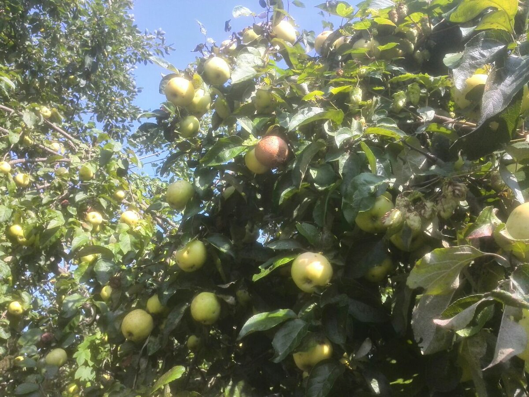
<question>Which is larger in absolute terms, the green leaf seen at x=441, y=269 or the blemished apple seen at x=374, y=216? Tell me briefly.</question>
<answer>The green leaf is bigger in reality.</answer>
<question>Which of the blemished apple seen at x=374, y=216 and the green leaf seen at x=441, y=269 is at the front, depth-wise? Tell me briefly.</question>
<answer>The closer one is the green leaf.</answer>
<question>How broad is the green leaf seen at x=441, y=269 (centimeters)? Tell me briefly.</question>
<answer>roughly 5.3 centimeters</answer>
